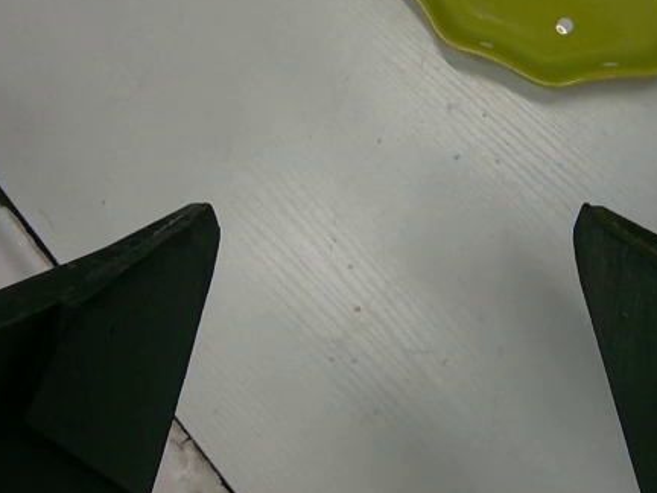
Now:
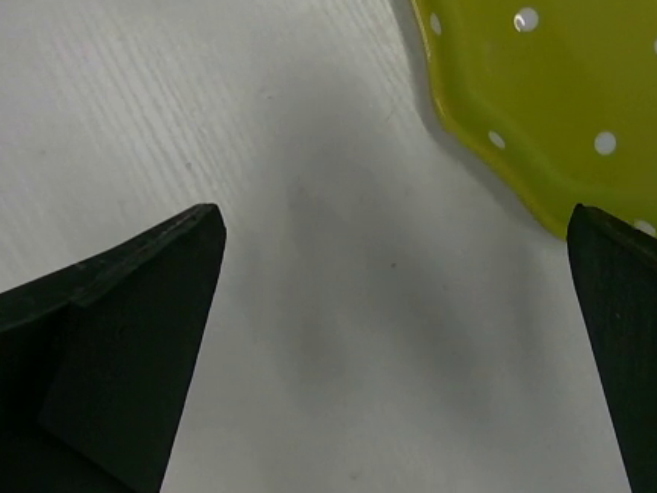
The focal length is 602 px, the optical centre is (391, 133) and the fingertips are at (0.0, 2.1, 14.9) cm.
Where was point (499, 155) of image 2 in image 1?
[494, 52]
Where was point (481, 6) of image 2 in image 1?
out of view
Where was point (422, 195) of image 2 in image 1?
[460, 105]
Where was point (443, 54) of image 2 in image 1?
[435, 7]
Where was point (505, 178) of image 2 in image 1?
[506, 67]
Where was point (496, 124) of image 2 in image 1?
[485, 36]
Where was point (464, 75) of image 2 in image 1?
[455, 16]
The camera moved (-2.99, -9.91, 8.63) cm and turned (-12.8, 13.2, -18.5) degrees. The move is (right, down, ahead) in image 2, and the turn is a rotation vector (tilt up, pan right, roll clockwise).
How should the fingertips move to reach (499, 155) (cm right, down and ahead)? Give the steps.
Same point in image 1: (494, 52)
Lens distortion: small
Without the rotation = (494, 52) rotated by (12.8, -13.2, 18.5) degrees = (401, -70)
Parallax in y = -70 - 155 = -225 px
Pixels from centre = -70 - 133 = -203 px
Depth = (focal length * move down - pixels from centre * move ahead) / parallax = (602 * (-9.91) - (-203) * 8.63) / (-225) = (-5965.82 - (-1751.89)) / (-225) = -4213.93 / (-225) = 18.7 cm
Right of the camera = (x - centre x) * depth / focal length = (499 - 391) * 18.7 / 602 = 3.4 cm
Down from the camera = (y - centre y) * depth / focal length = (155 - 133) * 18.7 / 602 = 0.7 cm
Offset = (right, down, depth) - fingertips = (3.4, 0.7, 18.7) - (0.0, 2.1, 14.9) = (3.4, -1.4, 3.8) cm
Would closing now pinch that exact spot? no
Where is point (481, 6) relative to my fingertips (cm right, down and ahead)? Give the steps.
Same point in image 1: out of view, so can't triangulate
Depth by eye ~ 18.9 cm
Right of the camera = (x - centre x) * depth / focal length = (481 - 391) * 18.9 / 602 = 2.8 cm
Down from the camera = (y - centre y) * depth / focal length = (6 - 133) * 18.9 / 602 = -4.0 cm
Offset = (right, down, depth) - fingertips = (2.8, -4.0, 18.9) - (0.0, 2.1, 14.9) = (2.8, -6.1, 4.0) cm
Would closing now pinch that exact spot? no
